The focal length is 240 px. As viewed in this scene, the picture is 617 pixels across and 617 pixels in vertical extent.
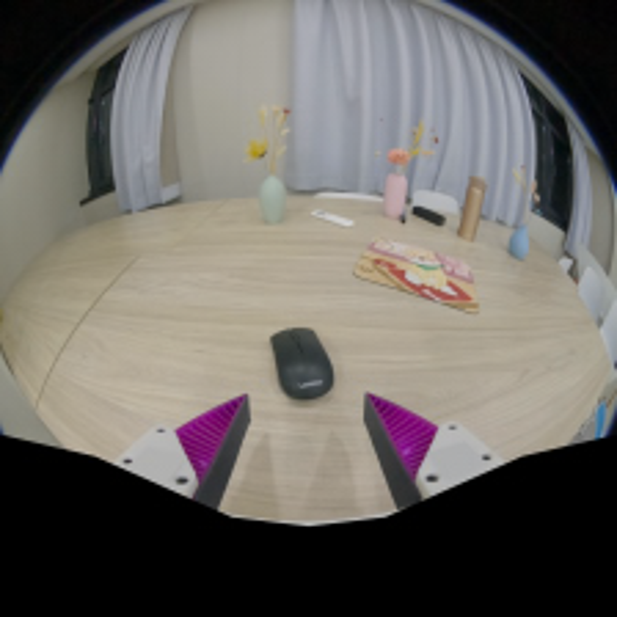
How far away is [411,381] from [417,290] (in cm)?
19.5

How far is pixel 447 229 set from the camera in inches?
26.94

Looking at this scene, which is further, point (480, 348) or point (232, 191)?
point (232, 191)

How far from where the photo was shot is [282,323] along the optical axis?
34.0 centimetres

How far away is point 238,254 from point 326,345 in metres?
0.304

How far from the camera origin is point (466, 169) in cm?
104.2

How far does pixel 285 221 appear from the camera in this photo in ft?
2.138

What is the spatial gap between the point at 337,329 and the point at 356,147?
1086 mm

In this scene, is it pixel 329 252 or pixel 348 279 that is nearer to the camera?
pixel 348 279

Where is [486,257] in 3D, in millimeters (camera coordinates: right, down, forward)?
(518, -147, 552)

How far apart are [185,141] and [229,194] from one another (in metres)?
0.460

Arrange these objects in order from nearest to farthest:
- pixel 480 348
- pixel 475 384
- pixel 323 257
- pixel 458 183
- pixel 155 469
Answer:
1. pixel 155 469
2. pixel 475 384
3. pixel 480 348
4. pixel 323 257
5. pixel 458 183

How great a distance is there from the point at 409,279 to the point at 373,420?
360mm

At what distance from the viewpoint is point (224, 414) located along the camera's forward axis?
124 mm

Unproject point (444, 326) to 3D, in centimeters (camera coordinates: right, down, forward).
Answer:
(21.5, 3.0, 33.8)

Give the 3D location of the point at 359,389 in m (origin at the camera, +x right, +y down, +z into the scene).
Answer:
(0.057, 0.093, 0.259)

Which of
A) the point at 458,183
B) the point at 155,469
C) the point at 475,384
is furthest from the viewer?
the point at 458,183

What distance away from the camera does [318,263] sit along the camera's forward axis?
471mm

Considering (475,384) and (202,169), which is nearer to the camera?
(475,384)

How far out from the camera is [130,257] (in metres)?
0.517

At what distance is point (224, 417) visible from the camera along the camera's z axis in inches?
4.82

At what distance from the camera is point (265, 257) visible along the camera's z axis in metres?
0.489

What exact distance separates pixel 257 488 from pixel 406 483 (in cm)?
16.4
